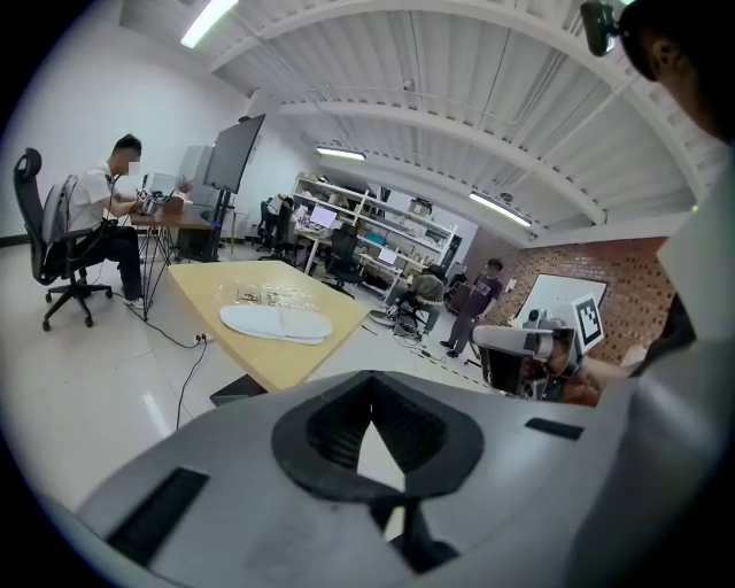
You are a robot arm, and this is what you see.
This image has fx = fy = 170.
[request] Depth reading at the slippers at (x=276, y=324)?
[reply] 0.43 m
[request] Who is nearer to the camera, the bag at (x=261, y=295) or the spot at (x=518, y=265)?
[reply] the bag at (x=261, y=295)
[request] Depth estimate for the spot at (x=314, y=146), please.
[reply] 3.66 m
[request] Determine whether the spot at (x=411, y=138) is positioned at a distance of less than 5 m from the camera.
[reply] yep
[request] Distance of the spot at (x=323, y=346) from the lens?
[reply] 0.44 m
[request] camera distance: the spot at (x=422, y=285) less than the spot at (x=229, y=309)?
[reply] nope
[request] please estimate depth for the spot at (x=324, y=202)
[reply] 3.63 m
